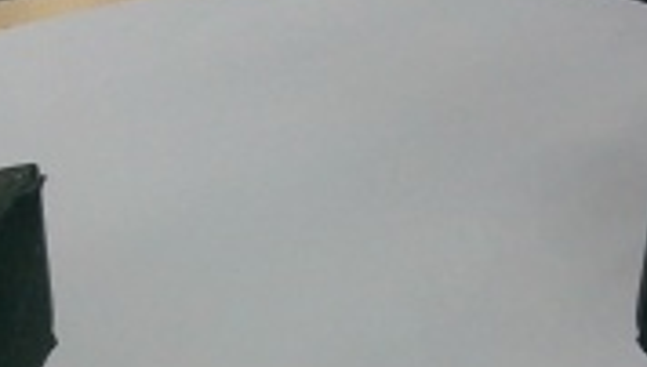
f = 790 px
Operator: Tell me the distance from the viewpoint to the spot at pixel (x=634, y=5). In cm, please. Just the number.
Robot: 59.2
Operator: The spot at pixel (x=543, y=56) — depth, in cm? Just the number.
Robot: 50.3
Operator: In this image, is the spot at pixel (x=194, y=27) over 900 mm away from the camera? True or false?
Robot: false
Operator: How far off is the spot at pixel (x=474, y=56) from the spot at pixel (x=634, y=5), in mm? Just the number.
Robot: 177
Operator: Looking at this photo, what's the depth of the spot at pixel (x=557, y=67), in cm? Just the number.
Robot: 49.0
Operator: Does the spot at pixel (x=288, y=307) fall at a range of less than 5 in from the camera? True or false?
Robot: false
